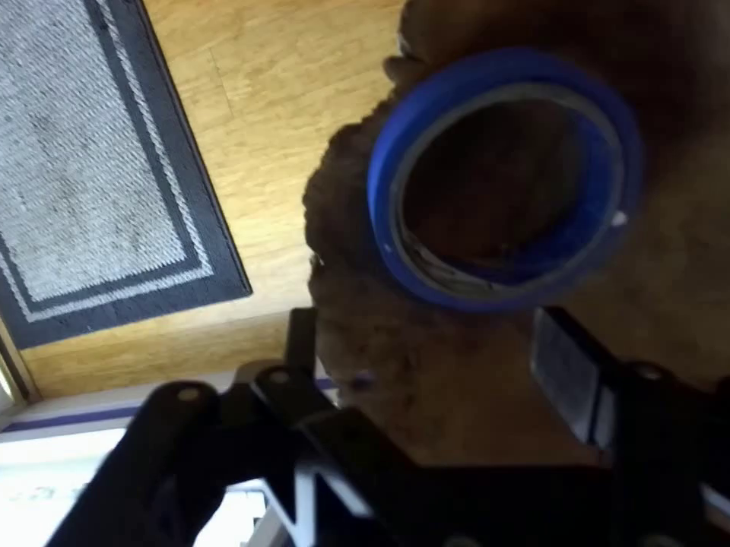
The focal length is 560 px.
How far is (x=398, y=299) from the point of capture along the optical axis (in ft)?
0.787

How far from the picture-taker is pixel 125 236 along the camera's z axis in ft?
4.206

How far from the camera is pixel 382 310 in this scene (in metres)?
0.239

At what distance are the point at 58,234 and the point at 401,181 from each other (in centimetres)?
137.6

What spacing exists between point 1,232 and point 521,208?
152.4 cm

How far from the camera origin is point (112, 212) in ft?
4.156

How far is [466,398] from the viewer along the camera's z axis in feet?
0.828

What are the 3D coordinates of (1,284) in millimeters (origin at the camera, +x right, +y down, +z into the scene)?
(-988, 30, 1446)

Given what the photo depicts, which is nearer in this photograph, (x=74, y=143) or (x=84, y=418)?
(x=74, y=143)

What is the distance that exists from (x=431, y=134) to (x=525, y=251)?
8.2cm

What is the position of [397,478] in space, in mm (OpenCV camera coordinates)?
(5, 31, 85)

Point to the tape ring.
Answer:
(381, 189)

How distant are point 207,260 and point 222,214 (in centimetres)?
12.2

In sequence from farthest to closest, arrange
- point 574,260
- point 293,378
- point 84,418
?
point 84,418, point 574,260, point 293,378

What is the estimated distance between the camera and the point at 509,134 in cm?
22.6

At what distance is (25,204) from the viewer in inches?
52.16

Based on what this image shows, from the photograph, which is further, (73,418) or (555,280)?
(73,418)

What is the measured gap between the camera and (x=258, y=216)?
116.6 cm
